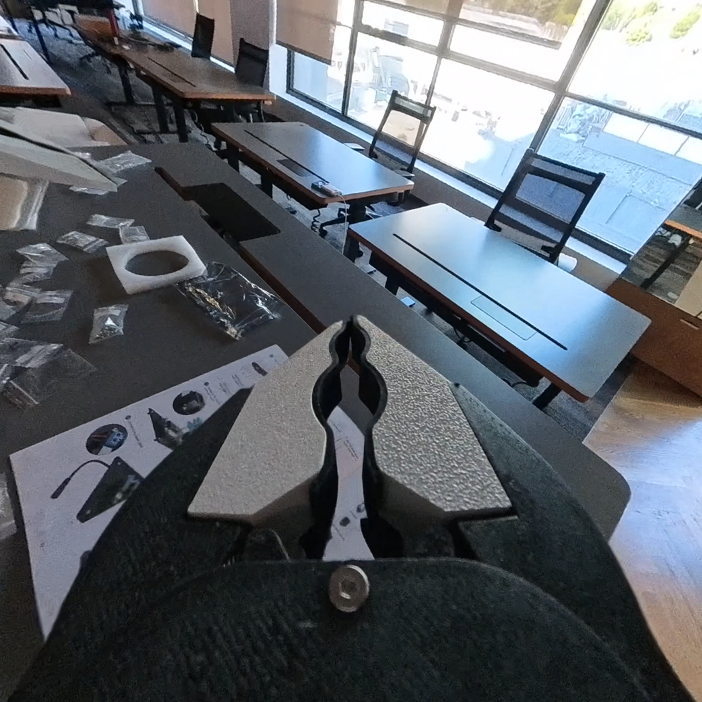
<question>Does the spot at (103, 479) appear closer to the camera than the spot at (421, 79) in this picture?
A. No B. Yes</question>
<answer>B</answer>
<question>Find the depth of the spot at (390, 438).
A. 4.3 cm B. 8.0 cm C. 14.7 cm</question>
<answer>B</answer>
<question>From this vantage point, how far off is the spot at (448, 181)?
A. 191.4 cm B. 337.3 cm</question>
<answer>B</answer>
